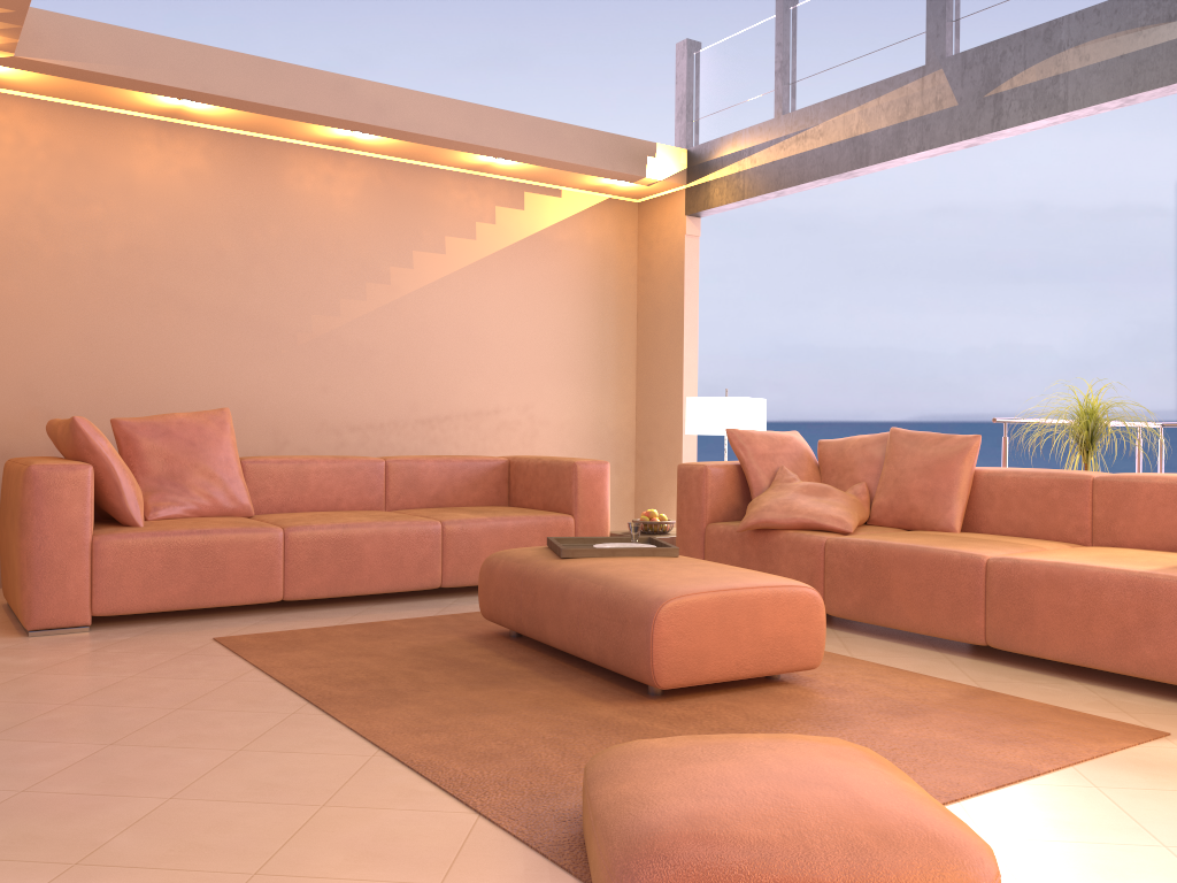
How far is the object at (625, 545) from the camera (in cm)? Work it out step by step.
Edges: (593, 545), (657, 546)
True size ≈ 24.2 cm
Size in the image = √((657 − 593)² + (546 − 545)²) = 64 px
Focal length ≈ 1020 px
Depth = focal length × true size / size in the image = 1020 × 24.2 / 64 = 385.7 cm
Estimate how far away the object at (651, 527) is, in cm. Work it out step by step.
Edges: (631, 522), (675, 526)
True size ≈ 24.1 cm
Size in the image = √((675 − 631)² + (526 − 522)²) = 44 px
Depth = focal length × true size / size in the image = 1020 × 24.1 / 44 = 558.7 cm
